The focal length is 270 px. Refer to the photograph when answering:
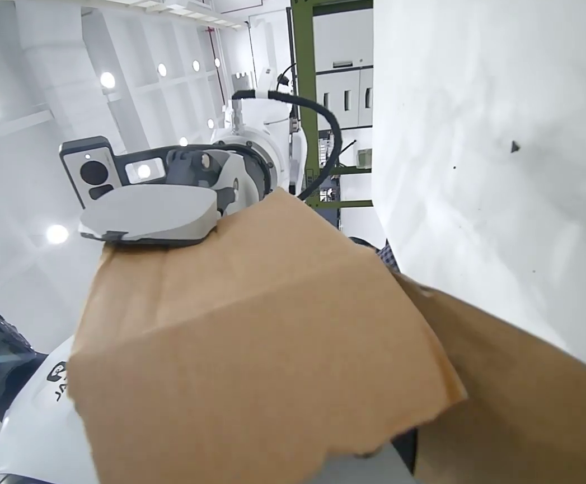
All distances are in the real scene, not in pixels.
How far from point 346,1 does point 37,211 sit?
469.7cm

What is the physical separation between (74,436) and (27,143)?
488.5cm

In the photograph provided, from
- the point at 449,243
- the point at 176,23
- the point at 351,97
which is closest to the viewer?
the point at 449,243

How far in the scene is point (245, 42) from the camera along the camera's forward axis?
5958 mm

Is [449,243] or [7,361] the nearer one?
[449,243]

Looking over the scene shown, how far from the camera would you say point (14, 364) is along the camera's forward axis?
1.357 feet

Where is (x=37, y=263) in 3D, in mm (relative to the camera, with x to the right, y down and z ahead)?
(-3611, 303, 3419)

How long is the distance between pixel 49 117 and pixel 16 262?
216.6 centimetres

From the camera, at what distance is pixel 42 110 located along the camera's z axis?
3.523m

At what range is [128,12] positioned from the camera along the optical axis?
3906mm

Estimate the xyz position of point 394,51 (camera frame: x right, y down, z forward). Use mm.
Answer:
(141, -266, 366)

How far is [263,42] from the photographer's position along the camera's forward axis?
5.836 meters

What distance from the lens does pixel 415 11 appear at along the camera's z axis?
10.91 inches

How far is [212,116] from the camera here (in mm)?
6243

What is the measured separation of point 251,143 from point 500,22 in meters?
0.185

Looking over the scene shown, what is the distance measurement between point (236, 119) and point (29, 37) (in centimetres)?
527.8

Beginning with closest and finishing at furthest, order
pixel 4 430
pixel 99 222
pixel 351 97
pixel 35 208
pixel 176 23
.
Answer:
pixel 99 222, pixel 4 430, pixel 351 97, pixel 35 208, pixel 176 23

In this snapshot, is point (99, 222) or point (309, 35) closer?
point (99, 222)

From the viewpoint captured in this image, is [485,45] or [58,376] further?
[58,376]

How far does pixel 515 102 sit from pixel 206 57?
7.535 meters

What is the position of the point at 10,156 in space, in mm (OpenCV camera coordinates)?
(-3816, -1165, 3169)

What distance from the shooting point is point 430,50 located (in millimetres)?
257

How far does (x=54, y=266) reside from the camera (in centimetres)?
361.8
